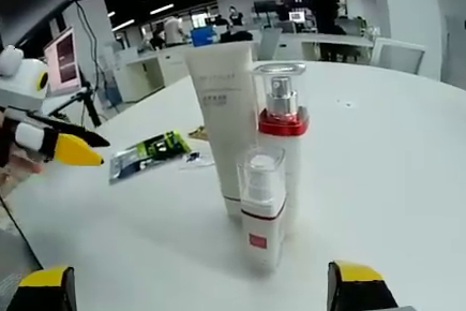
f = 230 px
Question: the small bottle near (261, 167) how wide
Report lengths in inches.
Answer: 1.2 in

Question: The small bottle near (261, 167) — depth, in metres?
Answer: 0.133 m

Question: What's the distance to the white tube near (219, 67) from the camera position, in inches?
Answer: 6.7 in

